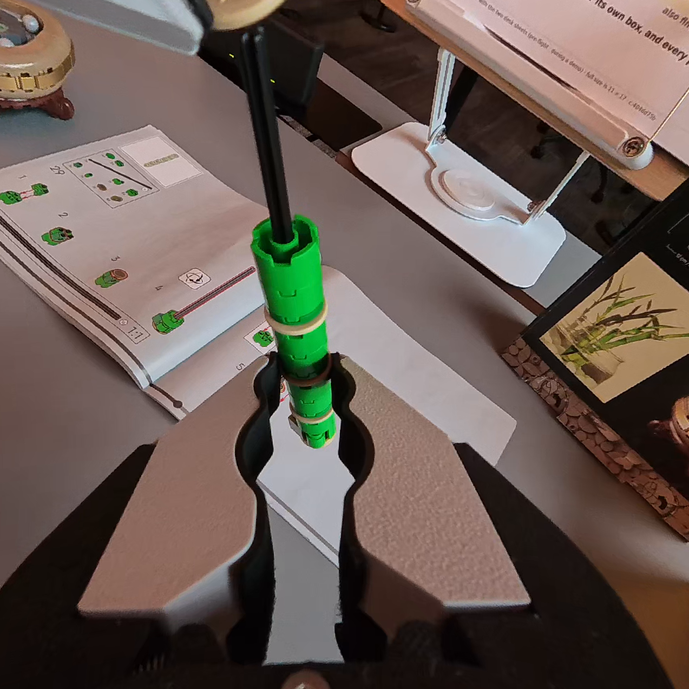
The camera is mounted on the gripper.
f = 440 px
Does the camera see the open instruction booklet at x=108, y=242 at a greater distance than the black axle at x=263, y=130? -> Yes
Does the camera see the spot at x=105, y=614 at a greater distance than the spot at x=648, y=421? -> No
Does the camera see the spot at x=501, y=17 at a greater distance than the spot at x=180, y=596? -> Yes
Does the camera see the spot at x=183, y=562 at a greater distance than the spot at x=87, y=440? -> No
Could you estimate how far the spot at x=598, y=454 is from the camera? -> I'd say 13 inches.
